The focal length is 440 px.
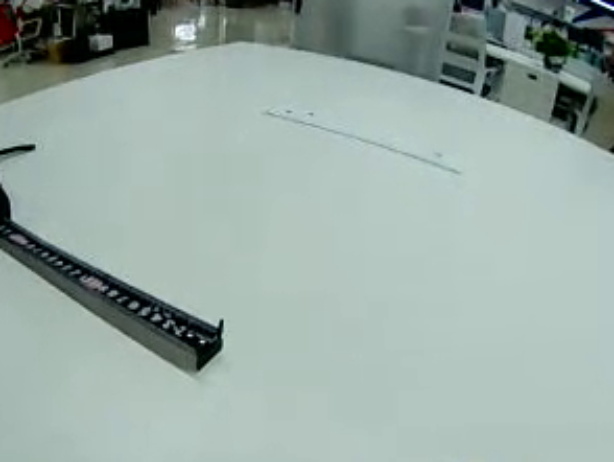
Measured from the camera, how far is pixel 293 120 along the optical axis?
0.65 meters

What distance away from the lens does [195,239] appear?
356mm

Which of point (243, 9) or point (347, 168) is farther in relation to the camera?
point (243, 9)

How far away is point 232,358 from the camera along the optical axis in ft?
0.84

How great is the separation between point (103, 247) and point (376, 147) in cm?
39.4

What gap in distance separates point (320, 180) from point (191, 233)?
173 mm

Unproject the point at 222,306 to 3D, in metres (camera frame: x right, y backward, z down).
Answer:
(-0.057, -0.294, 0.051)

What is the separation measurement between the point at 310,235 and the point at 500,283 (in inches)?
7.05

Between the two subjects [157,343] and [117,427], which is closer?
[117,427]

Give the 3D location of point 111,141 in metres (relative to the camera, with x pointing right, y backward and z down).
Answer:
(-0.241, -0.512, -0.118)

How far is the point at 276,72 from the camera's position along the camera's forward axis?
0.93 meters

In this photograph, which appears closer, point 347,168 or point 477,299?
point 477,299

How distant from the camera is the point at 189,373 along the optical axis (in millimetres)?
242

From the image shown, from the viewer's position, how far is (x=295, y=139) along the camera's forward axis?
0.58 m

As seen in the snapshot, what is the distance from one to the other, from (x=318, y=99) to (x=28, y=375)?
0.67m

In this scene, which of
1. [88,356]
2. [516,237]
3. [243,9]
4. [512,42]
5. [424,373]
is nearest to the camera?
[88,356]

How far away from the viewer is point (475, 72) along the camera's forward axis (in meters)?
2.76

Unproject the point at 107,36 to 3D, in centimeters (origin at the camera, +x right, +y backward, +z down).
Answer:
(-202.9, -410.4, -216.8)

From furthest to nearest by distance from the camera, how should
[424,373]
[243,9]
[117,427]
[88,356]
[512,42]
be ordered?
[243,9]
[512,42]
[424,373]
[88,356]
[117,427]

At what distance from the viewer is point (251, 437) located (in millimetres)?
213

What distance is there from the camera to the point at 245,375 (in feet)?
0.81

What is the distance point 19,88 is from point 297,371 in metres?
3.95

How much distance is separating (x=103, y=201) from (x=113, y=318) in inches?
6.67
